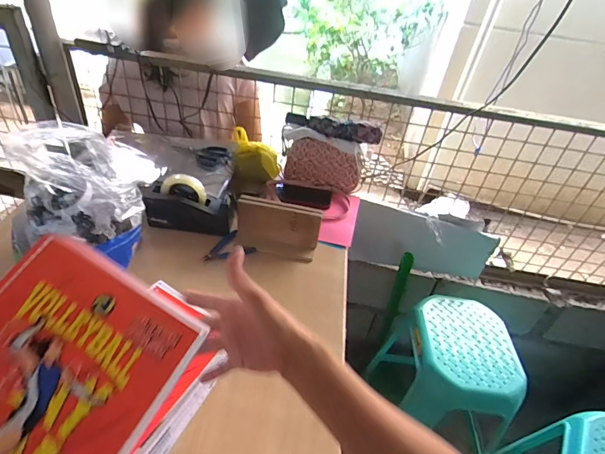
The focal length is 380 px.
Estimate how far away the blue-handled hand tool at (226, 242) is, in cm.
89.9
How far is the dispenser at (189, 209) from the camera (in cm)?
92.7
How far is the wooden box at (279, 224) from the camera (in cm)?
89.9
